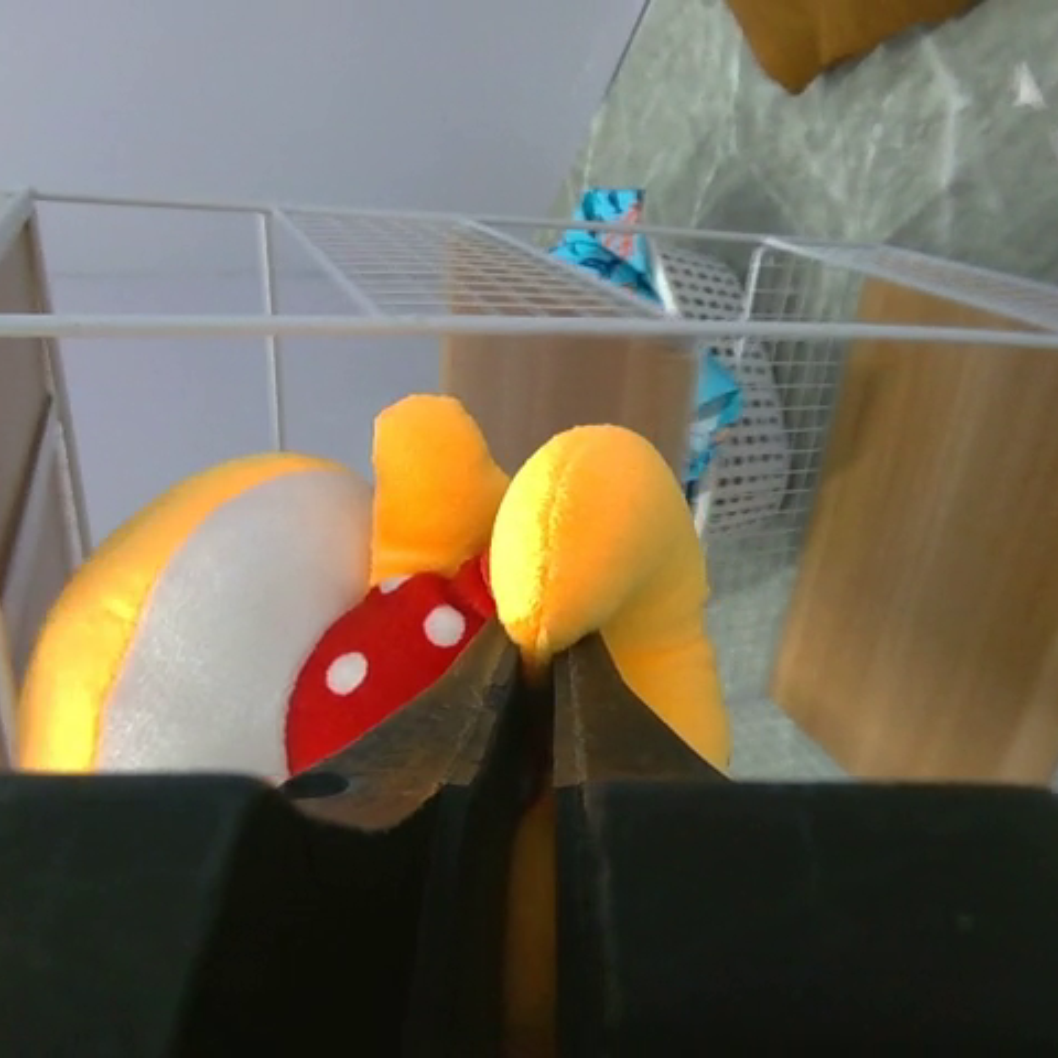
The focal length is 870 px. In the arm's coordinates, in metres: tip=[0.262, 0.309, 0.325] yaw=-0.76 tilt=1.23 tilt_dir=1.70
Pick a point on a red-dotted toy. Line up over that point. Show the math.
Red-dotted toy: pixel (371, 662)
Spot straight below the gripper: right of the picture
Error right in the picture ≈ -0.014 m
Error up in the picture ≈ -0.006 m
Picture right, in the arm's axes = (cos(yaw), sin(yaw)) = (cos(-0.76), sin(-0.76)) = (0.725, -0.689)
Picture up, in the arm's axes = (-sin(yaw), cos(yaw)) = (0.689, 0.725)
Move = error right × picture right + error up × picture up = -0.014 × (0.725, -0.689) + (-0.006) × (0.689, 0.725) = (-0.014, 0.005) m
New position = tip + move = (0.262, 0.309) + (-0.014, 0.005) = (0.248, 0.314) m
Distance to move = √((-0.014)² + 0.005²) = 0.015 m
Lined up to begin with (within 0.02 m)? 0.015 < 0.02, so yes
